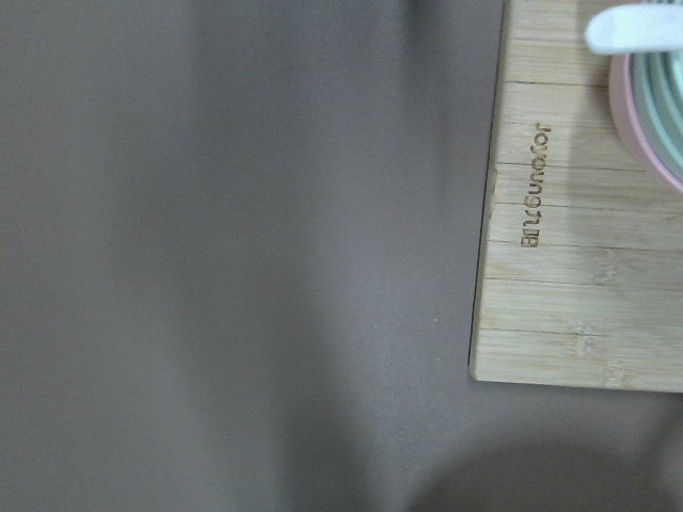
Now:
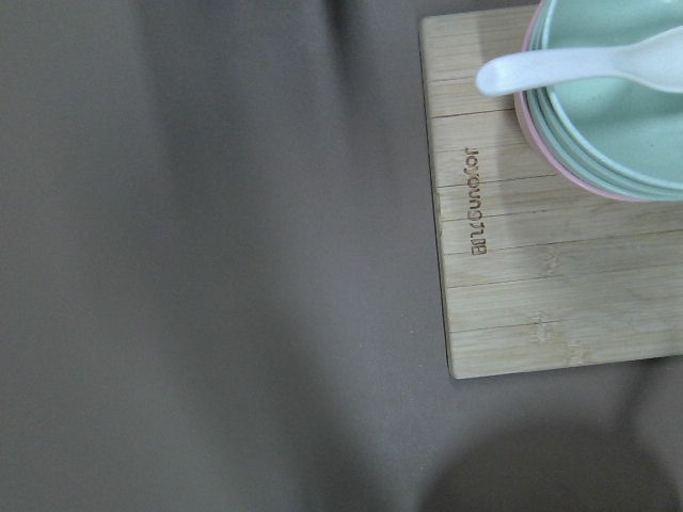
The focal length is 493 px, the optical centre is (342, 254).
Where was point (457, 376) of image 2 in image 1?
[477, 376]
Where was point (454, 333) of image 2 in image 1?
[483, 329]
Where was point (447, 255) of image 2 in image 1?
[492, 241]
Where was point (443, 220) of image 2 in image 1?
[495, 201]
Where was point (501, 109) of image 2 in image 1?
[587, 84]
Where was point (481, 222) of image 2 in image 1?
[539, 210]
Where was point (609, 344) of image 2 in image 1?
[654, 370]
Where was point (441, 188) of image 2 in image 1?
[500, 164]
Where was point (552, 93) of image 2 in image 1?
[675, 62]
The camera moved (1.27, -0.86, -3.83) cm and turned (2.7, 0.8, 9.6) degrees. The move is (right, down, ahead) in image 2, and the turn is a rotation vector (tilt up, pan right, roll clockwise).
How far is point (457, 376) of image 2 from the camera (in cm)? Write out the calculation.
Match in image 1: (477, 376)
Lens distortion: small
Corrected for the turn = (477, 376) rotated by (-2.7, -0.8, -9.6) degrees = (492, 376)
Parallax in x = 492 - 457 = 35 px
Pixels from centre = 492 - 342 = 150 px
Depth = (focal length × move right - pixels from centre × move ahead) / parallax = (493 × 1.27 - 150 × (-3.83)) / 35 = (626.11 - (-574.5)) / 35 = 1200.61 / 35 = 34.3 cm
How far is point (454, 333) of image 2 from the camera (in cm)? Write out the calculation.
Match in image 1: (483, 329)
Lens distortion: small
Corrected for the turn = (483, 329) rotated by (-2.7, -0.8, -9.6) degrees = (489, 328)
Parallax in x = 489 - 454 = 35 px
Pixels from centre = 489 - 342 = 147 px
Depth = (focal length × move right - pixels from centre × move ahead) / parallax = (493 × 1.27 - 147 × (-3.83)) / 35 = (626.11 - (-563.01)) / 35 = 1189.12 / 35 = 34.0 cm
